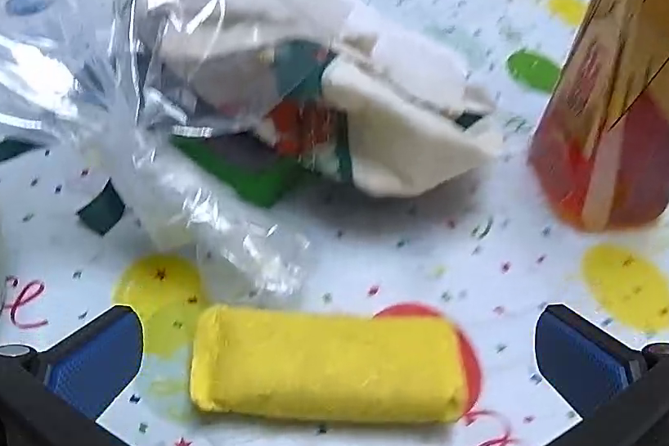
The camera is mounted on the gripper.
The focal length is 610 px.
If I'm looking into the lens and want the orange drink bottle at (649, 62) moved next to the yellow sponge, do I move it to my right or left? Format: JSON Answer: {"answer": "right"}
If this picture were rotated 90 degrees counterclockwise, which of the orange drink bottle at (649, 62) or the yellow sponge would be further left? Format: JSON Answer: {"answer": "the orange drink bottle"}
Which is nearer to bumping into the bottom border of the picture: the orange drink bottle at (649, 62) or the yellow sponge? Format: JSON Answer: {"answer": "the yellow sponge"}
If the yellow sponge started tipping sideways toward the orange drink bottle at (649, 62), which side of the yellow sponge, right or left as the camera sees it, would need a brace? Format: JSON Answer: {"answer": "right"}
